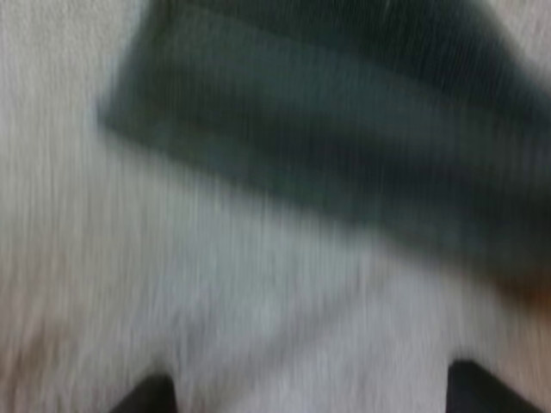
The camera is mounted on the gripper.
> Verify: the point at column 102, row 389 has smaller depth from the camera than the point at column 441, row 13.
Yes.
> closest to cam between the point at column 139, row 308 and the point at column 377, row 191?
The point at column 139, row 308.
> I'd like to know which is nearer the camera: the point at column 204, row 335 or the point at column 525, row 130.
The point at column 204, row 335.
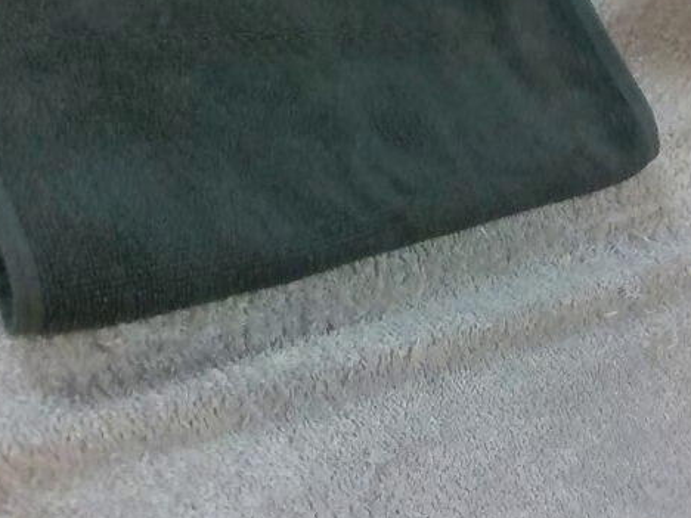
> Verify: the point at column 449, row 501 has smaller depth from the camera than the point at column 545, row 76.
Yes.
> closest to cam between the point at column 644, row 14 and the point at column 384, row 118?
The point at column 384, row 118.
